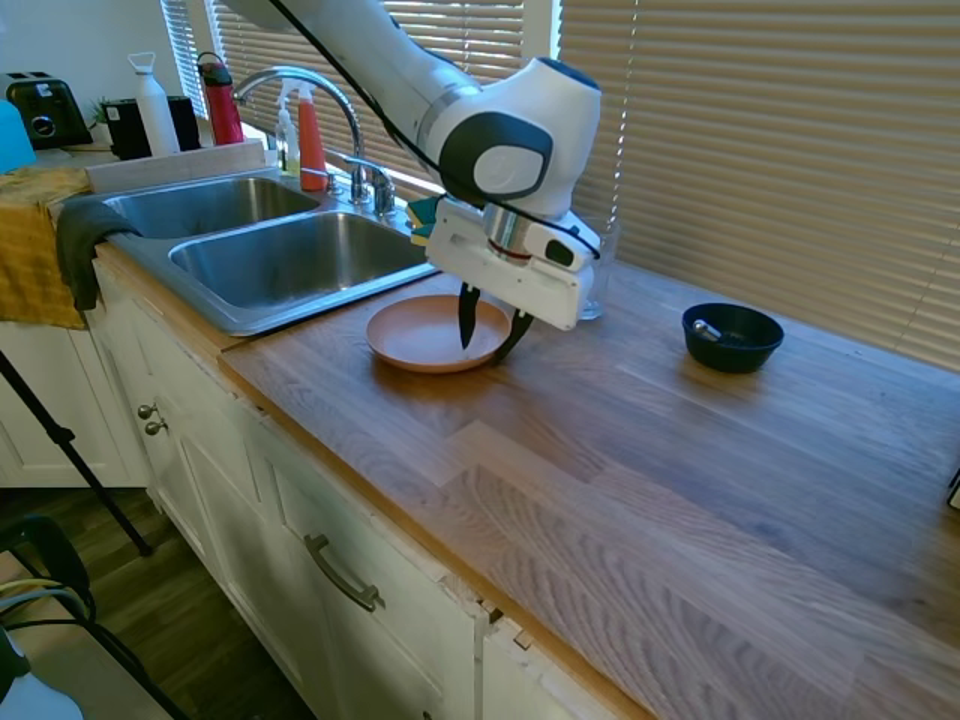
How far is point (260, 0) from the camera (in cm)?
36.6
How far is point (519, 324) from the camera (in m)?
0.697
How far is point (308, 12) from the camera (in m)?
0.389
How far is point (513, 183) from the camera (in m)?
0.534
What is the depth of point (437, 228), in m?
0.680
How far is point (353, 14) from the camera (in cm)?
49.0
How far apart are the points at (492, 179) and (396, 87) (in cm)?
13.7
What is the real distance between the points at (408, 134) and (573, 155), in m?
0.156
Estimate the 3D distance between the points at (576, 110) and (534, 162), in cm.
6.3
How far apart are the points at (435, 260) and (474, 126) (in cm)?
22.6
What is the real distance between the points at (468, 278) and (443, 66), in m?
0.226
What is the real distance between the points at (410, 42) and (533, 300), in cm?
28.3
